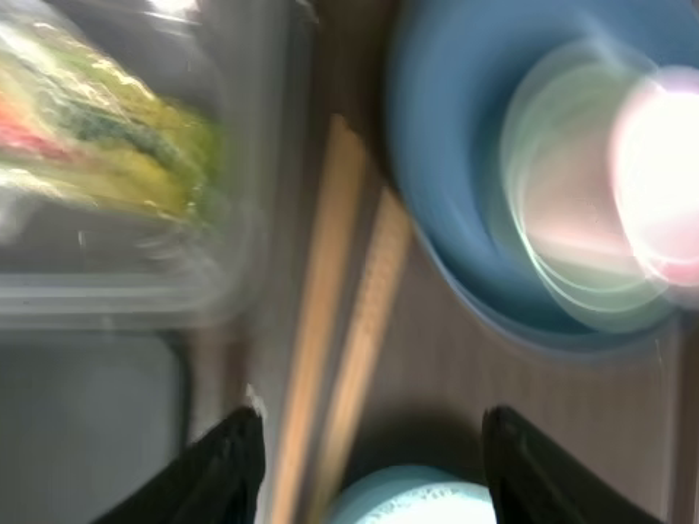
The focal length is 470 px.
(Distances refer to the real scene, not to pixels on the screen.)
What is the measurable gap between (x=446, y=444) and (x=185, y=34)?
0.24 metres

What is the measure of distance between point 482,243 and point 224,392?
5.94 inches

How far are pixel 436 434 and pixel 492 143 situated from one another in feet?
0.52

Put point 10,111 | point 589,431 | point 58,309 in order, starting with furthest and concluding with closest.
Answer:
point 589,431, point 58,309, point 10,111

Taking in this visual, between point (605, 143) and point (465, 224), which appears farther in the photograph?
point (465, 224)

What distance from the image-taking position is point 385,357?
0.24 m

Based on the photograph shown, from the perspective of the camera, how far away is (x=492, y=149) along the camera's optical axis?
250 mm

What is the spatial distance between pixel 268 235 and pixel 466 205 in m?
0.11

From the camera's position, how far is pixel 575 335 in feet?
0.70

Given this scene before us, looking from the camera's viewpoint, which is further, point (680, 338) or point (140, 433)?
point (680, 338)

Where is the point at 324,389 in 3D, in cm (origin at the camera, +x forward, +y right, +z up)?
(23.4, -1.2, -6.3)

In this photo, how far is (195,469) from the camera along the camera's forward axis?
6.8 cm

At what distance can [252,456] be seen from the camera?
8.9 centimetres

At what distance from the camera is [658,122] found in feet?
0.57

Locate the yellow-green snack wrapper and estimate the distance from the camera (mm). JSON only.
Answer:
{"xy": [73, 108], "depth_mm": 176}

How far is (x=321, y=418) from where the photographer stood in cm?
23.3

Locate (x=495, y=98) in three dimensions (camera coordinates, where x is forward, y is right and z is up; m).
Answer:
(0.257, 0.081, 0.090)

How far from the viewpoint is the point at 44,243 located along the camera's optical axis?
0.20 metres
